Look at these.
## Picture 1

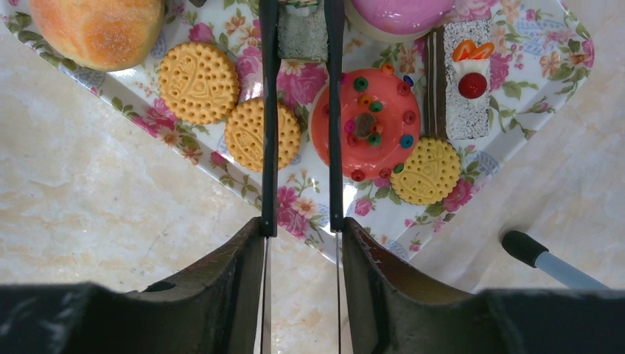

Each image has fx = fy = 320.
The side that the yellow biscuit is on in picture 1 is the left.
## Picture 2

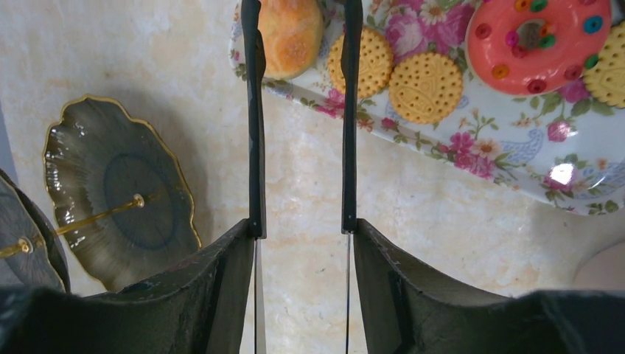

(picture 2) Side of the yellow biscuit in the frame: right.
